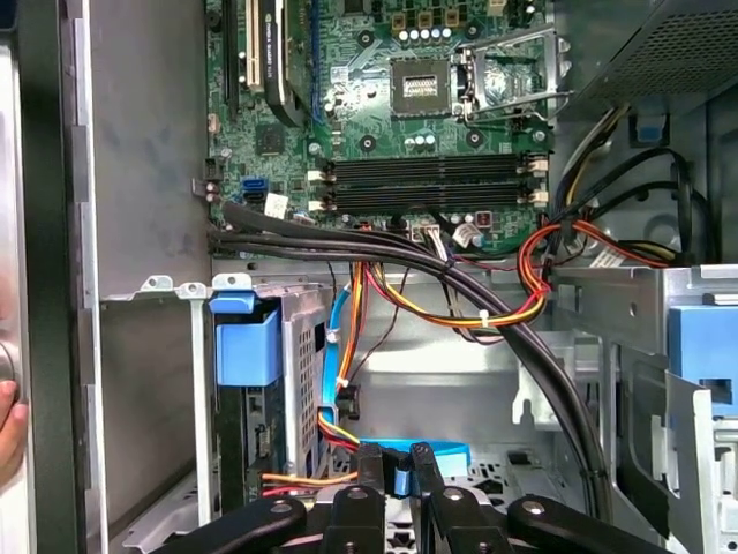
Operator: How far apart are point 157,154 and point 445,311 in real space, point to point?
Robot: Estimated: 22.2 centimetres.
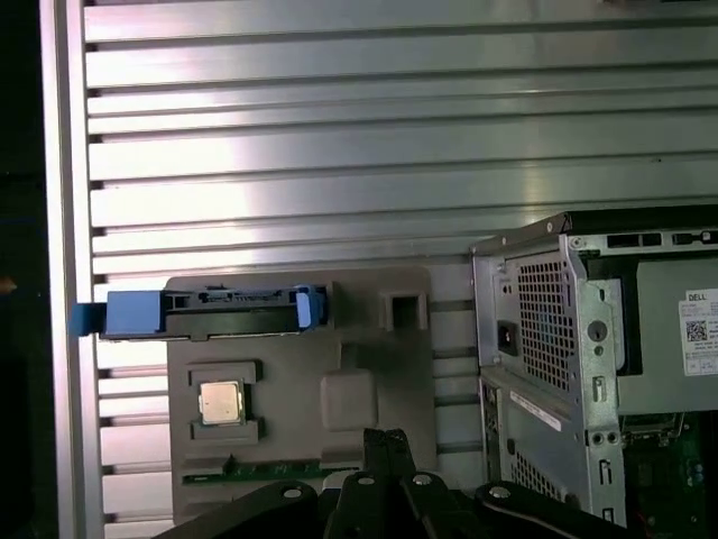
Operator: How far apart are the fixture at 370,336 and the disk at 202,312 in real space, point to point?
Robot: Estimated: 17.4 centimetres.
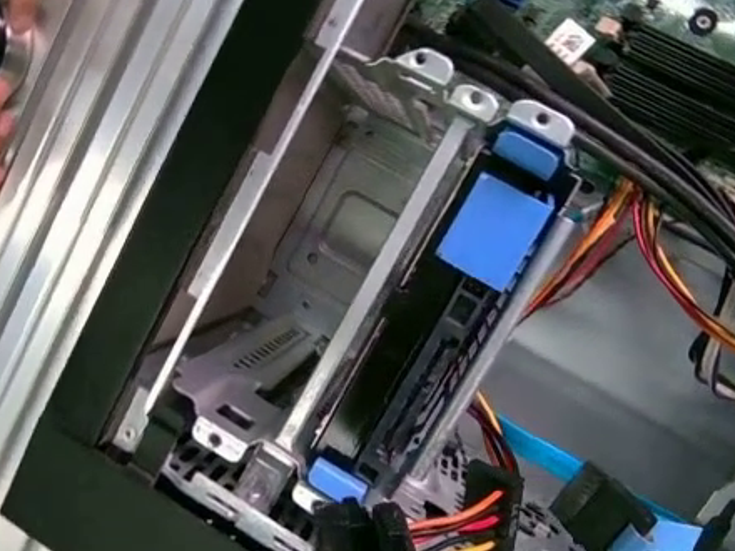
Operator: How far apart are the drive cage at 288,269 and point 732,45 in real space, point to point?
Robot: Estimated: 22.9 centimetres.
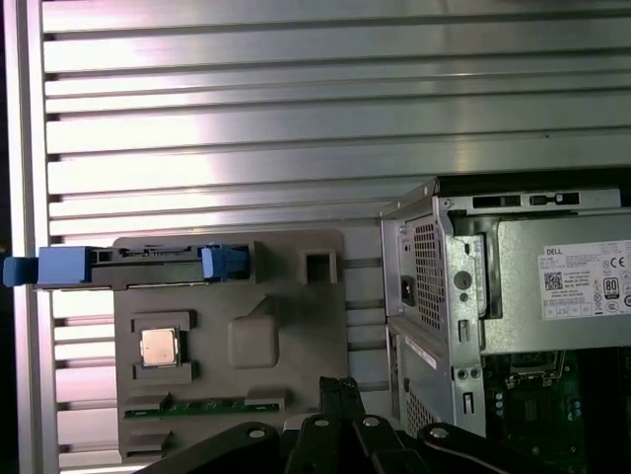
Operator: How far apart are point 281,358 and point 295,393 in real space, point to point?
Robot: Estimated: 3.5 centimetres.
